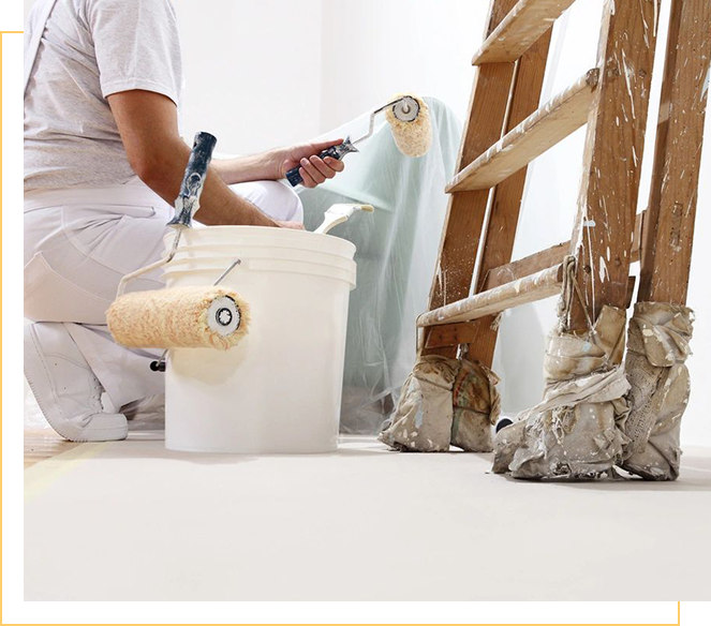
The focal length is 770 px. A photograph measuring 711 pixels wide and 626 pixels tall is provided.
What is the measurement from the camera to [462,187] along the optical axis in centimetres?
134

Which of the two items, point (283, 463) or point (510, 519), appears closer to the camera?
point (510, 519)

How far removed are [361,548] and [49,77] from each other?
1.18 metres

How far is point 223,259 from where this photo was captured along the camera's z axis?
1.17 metres

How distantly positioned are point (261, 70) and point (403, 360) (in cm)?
205

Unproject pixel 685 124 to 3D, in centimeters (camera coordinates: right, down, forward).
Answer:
(40, -23, 94)

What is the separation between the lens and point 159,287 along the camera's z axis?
1.53m

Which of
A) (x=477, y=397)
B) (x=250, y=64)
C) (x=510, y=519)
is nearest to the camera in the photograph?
(x=510, y=519)

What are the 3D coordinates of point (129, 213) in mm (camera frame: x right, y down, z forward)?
(-436, -191, 1483)

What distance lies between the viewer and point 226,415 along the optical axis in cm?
117

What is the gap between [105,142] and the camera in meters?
1.45

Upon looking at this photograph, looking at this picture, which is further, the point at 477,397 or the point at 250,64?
the point at 250,64

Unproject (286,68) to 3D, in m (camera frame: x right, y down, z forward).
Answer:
(-0.30, -1.08, 3.40)

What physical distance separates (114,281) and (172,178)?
1.01 feet

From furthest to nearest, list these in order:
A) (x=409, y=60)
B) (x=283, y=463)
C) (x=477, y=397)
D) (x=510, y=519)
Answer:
(x=409, y=60) > (x=477, y=397) > (x=283, y=463) > (x=510, y=519)

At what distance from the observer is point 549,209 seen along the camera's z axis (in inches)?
70.5

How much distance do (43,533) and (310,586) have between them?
0.24 meters

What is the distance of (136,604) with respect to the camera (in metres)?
0.40

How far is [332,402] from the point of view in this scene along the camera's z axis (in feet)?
4.10

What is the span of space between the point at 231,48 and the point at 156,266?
237 cm

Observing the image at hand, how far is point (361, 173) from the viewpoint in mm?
1797

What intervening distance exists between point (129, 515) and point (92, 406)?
848 mm

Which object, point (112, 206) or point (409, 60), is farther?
point (409, 60)
